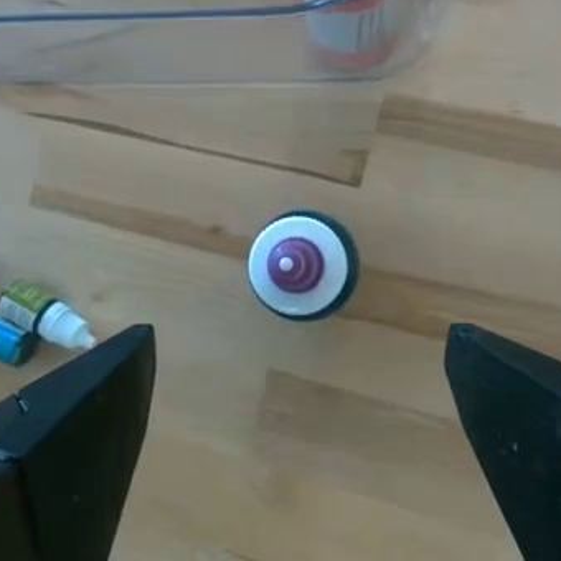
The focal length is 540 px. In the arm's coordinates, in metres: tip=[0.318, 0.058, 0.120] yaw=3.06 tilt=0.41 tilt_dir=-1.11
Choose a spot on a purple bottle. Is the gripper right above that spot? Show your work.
Purple bottle: at (301, 264)
Spot straight below the gripper: (353, 303)
Error right in the picture ≈ -0.009 m
Error up in the picture ≈ 0.018 m
Picture right, in the arm's axes = (cos(yaw), sin(yaw)) = (cos(3.06), sin(3.06)) = (-0.997, 0.082)
Picture up, in the arm's axes = (-sin(yaw), cos(yaw)) = (-0.082, -0.997)
Move = error right × picture right + error up × picture up = -0.009 × (-0.997, 0.082) + 0.018 × (-0.082, -0.997) = (0.007, -0.019) m
Target = tip + move = (0.318, 0.058) + (0.007, -0.019) = (0.325, 0.039) m
Length of the move = √(0.007² + (-0.019)²) = 0.02025 m
Lined up (within 0.02 m)? 0.02025 ≥ 0.02, so no
